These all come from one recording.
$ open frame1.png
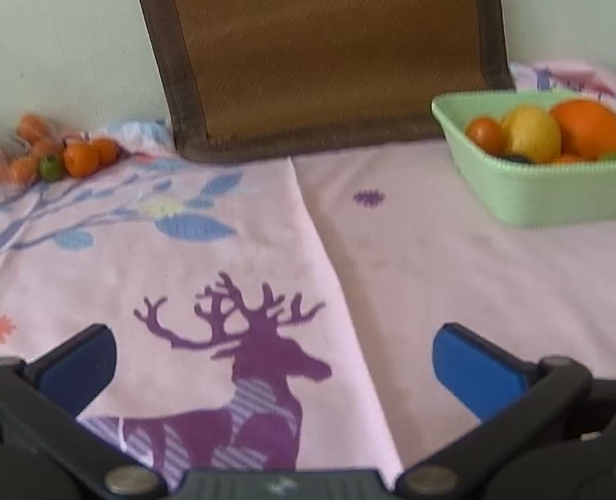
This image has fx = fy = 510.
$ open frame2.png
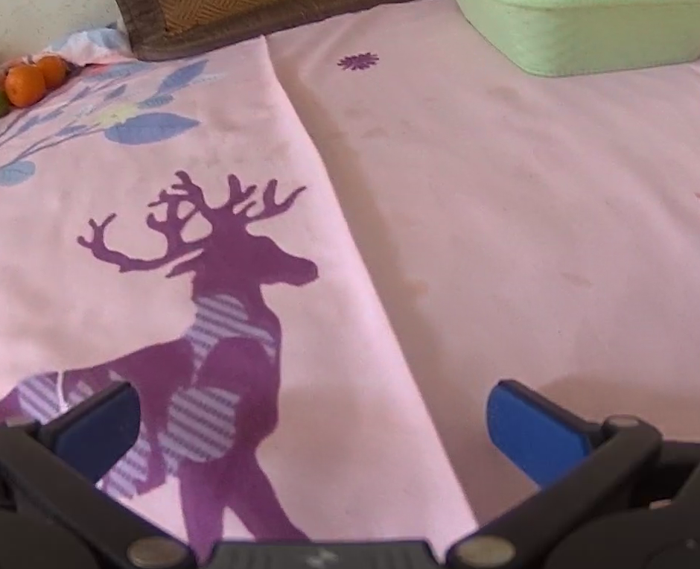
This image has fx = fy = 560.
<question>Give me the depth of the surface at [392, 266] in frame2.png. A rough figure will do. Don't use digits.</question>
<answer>Eight inches.</answer>
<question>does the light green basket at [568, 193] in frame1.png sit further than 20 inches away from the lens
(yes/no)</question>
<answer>No.</answer>
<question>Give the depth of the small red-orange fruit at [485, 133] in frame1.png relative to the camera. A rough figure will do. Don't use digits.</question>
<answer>Thirteen inches.</answer>
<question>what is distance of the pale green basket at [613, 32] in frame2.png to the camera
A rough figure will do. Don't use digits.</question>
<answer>Ten inches.</answer>
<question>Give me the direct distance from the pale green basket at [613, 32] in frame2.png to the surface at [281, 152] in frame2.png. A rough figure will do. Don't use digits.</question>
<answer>Seven inches.</answer>
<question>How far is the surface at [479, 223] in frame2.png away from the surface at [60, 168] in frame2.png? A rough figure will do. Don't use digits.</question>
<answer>Ten inches.</answer>
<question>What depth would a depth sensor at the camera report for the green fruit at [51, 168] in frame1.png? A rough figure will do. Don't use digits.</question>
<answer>Eighteen inches.</answer>
